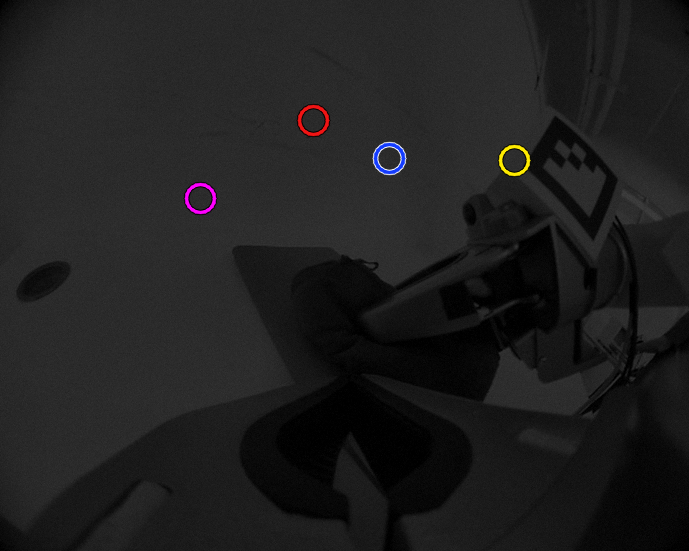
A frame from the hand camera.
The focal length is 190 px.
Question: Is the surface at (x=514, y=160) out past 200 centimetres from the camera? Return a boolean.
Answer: false

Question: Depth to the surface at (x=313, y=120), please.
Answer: Somewhere near 25.8 centimetres.

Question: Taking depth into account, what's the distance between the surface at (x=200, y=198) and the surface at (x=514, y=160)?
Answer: Best guess: 161.5 centimetres.

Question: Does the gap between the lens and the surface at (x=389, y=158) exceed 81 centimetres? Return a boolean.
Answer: false

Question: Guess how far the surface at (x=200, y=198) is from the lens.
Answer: Maybe 22.7 centimetres.

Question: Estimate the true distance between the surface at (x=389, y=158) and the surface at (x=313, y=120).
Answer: approx 19.4 centimetres

